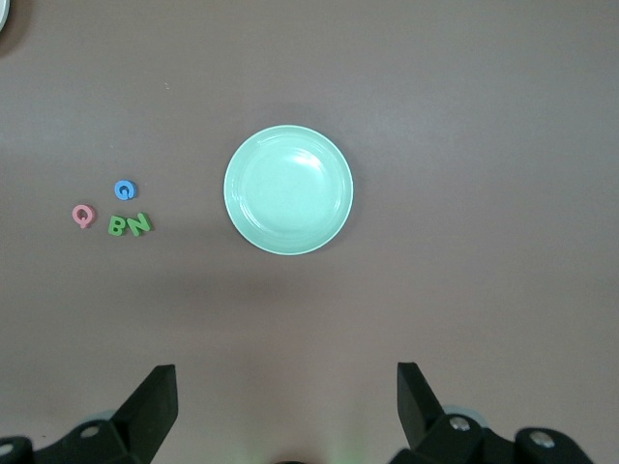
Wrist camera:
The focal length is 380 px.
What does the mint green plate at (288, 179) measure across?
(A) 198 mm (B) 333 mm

(A)

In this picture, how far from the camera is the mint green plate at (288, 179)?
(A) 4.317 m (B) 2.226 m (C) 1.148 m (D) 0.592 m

(D)

